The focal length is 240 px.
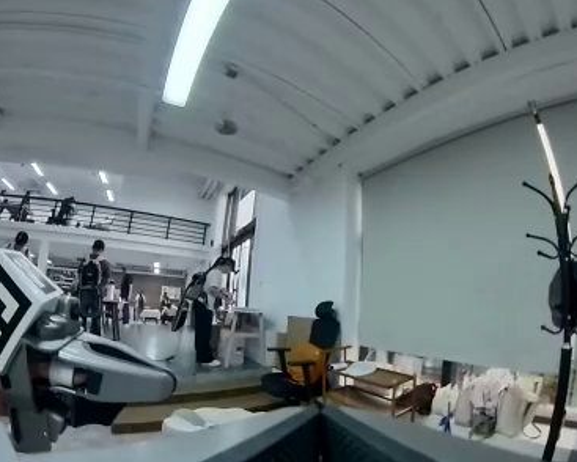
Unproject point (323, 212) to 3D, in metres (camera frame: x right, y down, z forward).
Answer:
(0.408, -0.223, 2.860)

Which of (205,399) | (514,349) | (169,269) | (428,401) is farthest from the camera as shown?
(169,269)

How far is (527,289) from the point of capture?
102.4 centimetres

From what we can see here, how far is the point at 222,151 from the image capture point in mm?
3131

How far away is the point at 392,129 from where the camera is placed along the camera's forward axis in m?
2.065

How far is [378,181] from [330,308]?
145.0 cm

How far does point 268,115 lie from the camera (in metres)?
2.468

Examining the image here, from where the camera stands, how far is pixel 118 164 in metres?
2.589

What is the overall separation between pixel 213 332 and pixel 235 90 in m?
3.181

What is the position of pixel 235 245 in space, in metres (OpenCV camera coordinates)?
(-1.526, 0.399, 6.828)

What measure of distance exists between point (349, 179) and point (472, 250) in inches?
60.79

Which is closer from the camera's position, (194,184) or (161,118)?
(161,118)

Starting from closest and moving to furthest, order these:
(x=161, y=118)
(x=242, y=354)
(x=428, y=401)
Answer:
1. (x=428, y=401)
2. (x=161, y=118)
3. (x=242, y=354)

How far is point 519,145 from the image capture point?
1.279 metres

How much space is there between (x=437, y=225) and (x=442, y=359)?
108.8 cm

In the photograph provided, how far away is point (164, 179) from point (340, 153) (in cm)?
721.1

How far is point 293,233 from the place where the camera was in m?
3.371

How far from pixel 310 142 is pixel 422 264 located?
1.877 metres

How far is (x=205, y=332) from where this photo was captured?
2.975 m

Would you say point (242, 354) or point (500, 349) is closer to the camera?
point (500, 349)

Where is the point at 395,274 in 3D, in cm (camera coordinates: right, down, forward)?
(96.4, 36.7, 197.9)

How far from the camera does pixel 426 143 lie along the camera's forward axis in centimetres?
201.6
